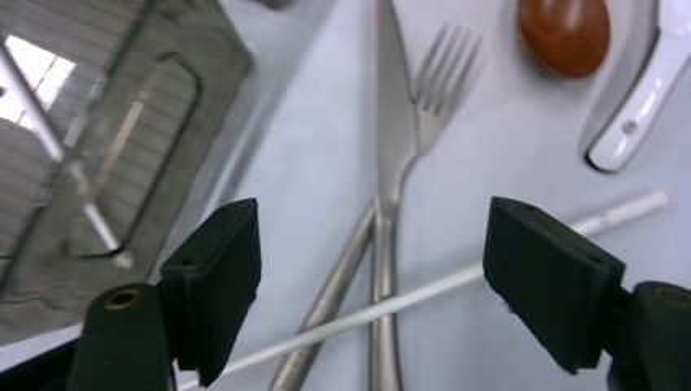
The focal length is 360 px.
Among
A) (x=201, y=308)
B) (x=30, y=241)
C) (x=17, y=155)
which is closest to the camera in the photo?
(x=201, y=308)

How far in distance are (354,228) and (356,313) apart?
4.0 centimetres

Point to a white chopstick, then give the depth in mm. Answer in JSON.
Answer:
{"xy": [457, 282], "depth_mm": 166}

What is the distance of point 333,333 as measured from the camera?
16.7 centimetres

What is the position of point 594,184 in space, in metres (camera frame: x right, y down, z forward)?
(0.119, -0.005, 0.167)

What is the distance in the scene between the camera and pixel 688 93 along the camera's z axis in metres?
0.169

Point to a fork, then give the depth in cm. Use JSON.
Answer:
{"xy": [440, 67], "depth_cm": 18.1}

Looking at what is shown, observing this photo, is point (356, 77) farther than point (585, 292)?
Yes

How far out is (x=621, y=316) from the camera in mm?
64

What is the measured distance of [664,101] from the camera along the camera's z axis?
0.167 m

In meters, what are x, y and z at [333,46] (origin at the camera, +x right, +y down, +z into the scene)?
(-0.006, -0.080, 0.188)

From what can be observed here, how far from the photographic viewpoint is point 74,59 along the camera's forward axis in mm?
199

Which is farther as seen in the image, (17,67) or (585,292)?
(17,67)

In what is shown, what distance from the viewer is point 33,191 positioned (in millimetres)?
188

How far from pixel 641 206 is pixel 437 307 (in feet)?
0.348

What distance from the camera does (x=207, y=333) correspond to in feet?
0.223

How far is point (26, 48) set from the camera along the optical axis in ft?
0.664

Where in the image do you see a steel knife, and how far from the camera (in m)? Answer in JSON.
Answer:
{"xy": [388, 123], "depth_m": 0.169}

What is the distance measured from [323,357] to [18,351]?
157 millimetres

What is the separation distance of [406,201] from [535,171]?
64 millimetres
